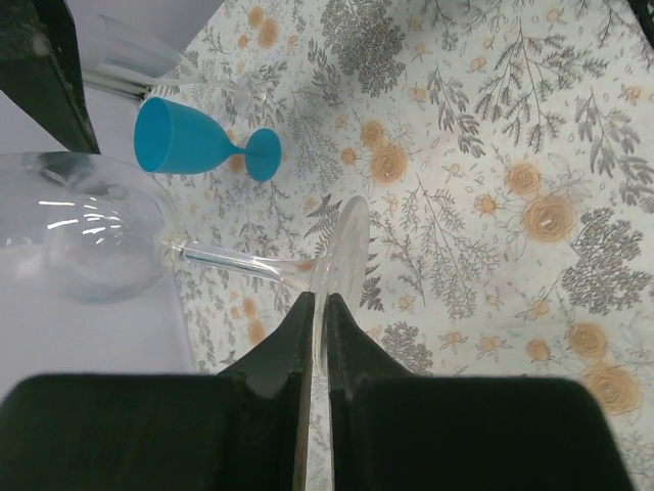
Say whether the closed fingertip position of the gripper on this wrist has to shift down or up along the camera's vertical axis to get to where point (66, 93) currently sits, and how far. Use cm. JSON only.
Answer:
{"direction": "up", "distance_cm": 9.7}

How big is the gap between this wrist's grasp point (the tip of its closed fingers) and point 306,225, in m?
0.377

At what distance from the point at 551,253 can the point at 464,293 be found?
0.087 m

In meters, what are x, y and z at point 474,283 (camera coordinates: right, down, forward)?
(0.141, 0.032, 0.387)

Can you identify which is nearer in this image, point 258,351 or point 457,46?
point 258,351

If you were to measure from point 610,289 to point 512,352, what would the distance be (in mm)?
98

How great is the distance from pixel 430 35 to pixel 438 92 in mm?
61

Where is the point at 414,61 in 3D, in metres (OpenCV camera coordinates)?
(0.090, -0.200, 0.419)

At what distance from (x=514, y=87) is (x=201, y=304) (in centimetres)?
55.6

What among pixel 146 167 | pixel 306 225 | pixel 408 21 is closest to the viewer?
pixel 408 21

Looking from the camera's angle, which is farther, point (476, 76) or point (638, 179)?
point (476, 76)

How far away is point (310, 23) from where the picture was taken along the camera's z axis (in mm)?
508

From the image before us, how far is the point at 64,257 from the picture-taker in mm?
157

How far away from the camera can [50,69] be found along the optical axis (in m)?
0.189

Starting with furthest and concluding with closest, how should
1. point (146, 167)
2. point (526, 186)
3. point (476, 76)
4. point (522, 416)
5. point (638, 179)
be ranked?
point (146, 167)
point (476, 76)
point (526, 186)
point (638, 179)
point (522, 416)

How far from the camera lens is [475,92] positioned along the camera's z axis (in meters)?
0.381

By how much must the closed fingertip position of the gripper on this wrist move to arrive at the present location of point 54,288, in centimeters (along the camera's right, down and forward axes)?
(-10.8, -0.3, 1.1)

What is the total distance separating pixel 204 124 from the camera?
0.456m

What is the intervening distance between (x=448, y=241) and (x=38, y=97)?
0.343m

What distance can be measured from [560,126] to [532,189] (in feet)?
0.186

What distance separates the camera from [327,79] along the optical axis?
492 mm

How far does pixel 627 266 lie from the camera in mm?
310

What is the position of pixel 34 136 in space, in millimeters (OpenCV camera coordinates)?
(-496, -191, 659)

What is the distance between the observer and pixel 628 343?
31.1cm

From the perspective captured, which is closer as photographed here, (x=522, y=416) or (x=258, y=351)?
(x=522, y=416)

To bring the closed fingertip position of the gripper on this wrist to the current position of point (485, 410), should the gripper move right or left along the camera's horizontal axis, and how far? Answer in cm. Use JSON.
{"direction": "right", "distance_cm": 1.7}

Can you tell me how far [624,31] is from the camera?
0.307 meters
